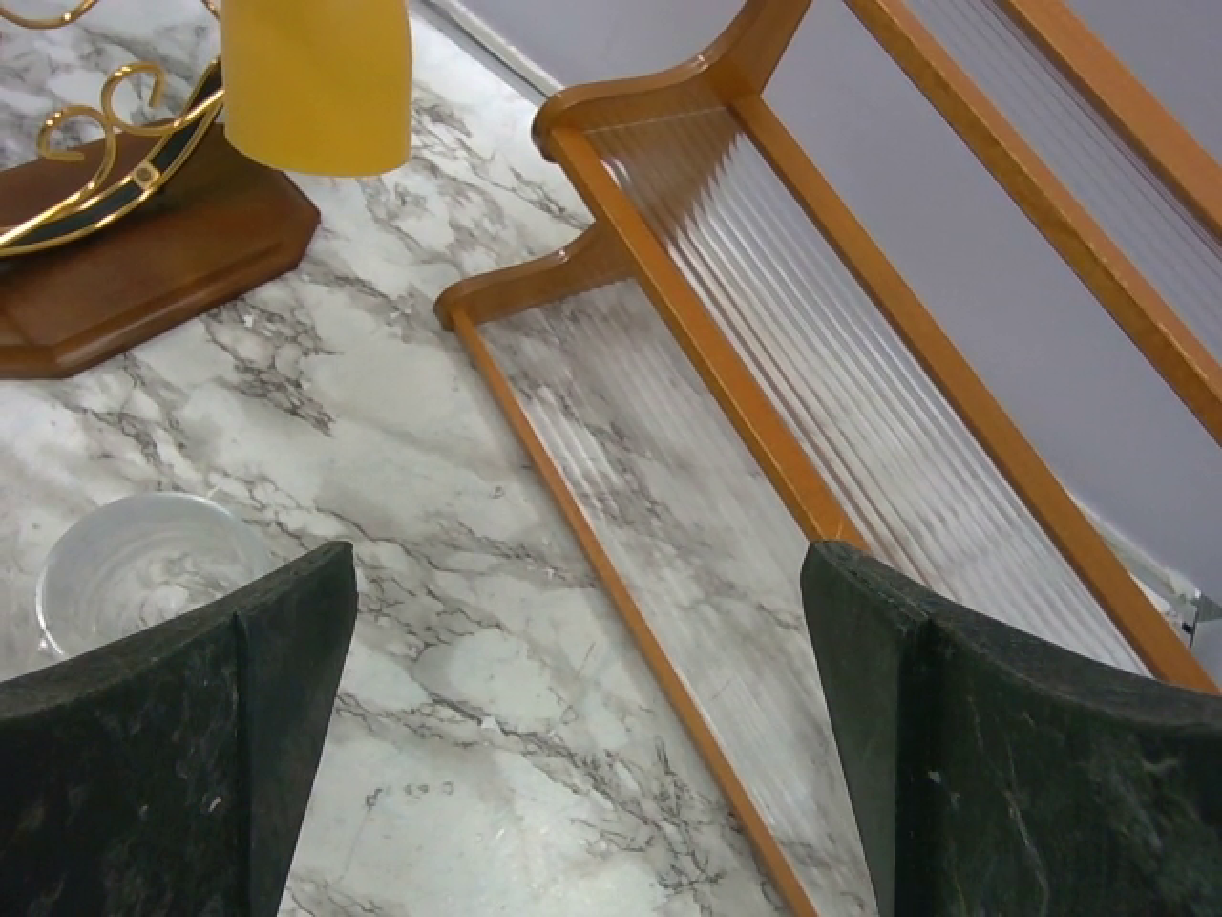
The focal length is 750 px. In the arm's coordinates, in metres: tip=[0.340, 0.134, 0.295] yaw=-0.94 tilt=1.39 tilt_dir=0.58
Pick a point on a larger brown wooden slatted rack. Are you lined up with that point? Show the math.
Larger brown wooden slatted rack: at (728, 386)
Spot straight below the gripper: (439, 751)
Gap right in the image ≈ 0.098 m
Gap up in the image ≈ 0.136 m
Image right, in the arm's axes = (cos(yaw), sin(yaw)) = (cos(-0.94), sin(-0.94)) = (0.590, -0.808)
Image up, in the arm's axes = (-sin(yaw), cos(yaw)) = (0.808, 0.590)
Move = gap right × image right + gap up × image up = 0.098 × (0.590, -0.808) + 0.136 × (0.808, 0.590) = (0.168, 0.001) m
Target = tip + move = (0.340, 0.134) + (0.168, 0.001) = (0.508, 0.135) m
Length of the move = √(0.168² + 0.001²) = 0.168 m
Lined up (within 0.02 m)? 0.168 ≥ 0.02, so no
